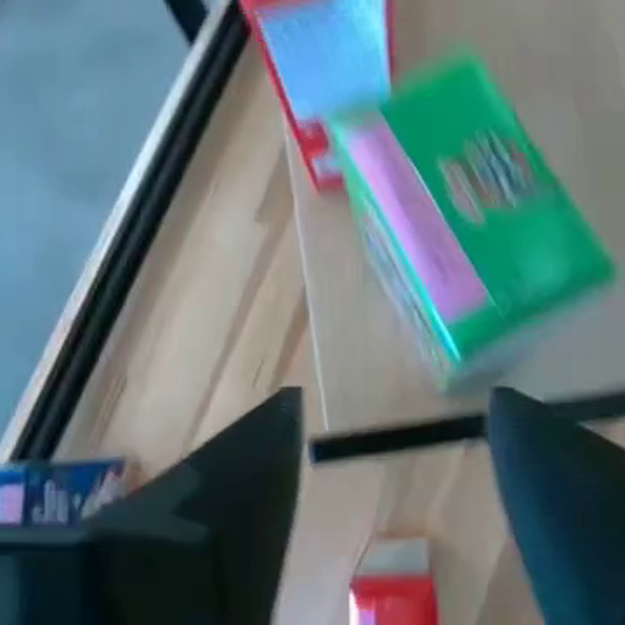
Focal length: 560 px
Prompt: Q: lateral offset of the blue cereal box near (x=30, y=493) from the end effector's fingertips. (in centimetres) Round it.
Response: 17 cm left, approximately.

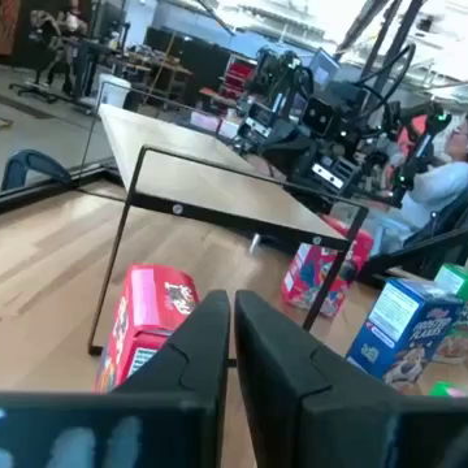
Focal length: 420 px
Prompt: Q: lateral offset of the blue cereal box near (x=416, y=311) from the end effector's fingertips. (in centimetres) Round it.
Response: 19 cm right, approximately.

